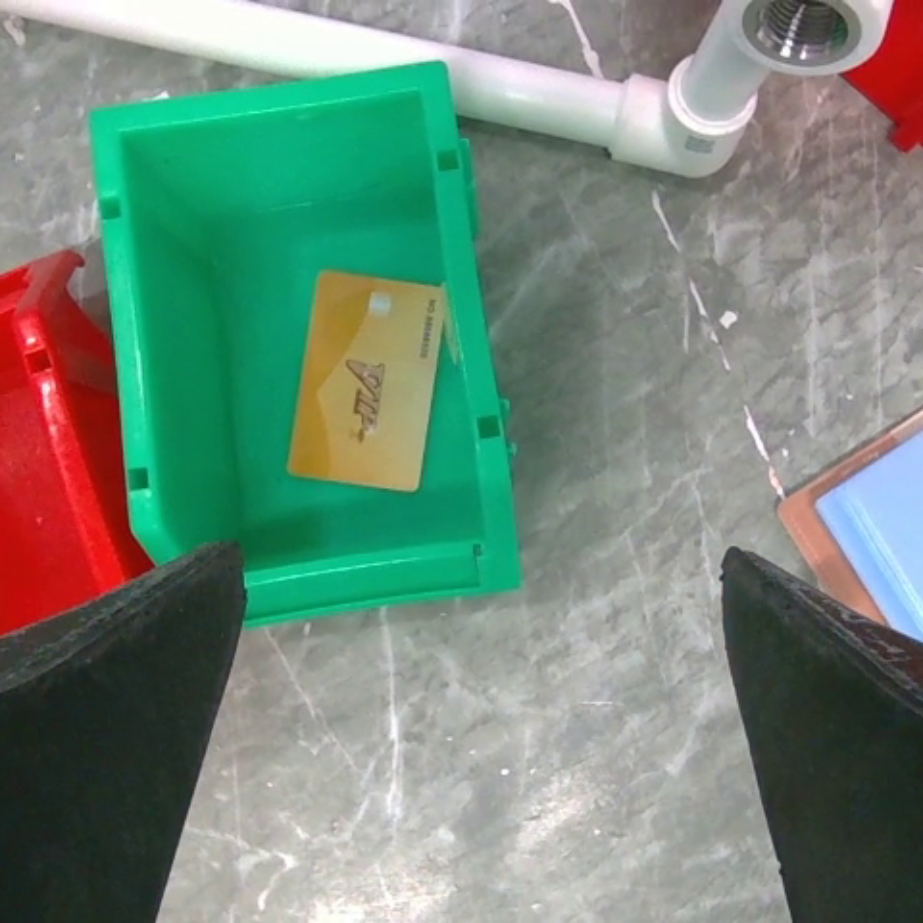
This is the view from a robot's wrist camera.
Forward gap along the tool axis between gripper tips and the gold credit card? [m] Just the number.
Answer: 0.182
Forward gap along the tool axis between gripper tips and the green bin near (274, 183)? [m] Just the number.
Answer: 0.199
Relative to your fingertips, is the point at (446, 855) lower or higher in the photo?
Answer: lower
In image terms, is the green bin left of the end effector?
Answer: yes
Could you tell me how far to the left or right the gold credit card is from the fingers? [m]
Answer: 0.052 to the left
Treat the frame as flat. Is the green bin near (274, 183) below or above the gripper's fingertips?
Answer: above
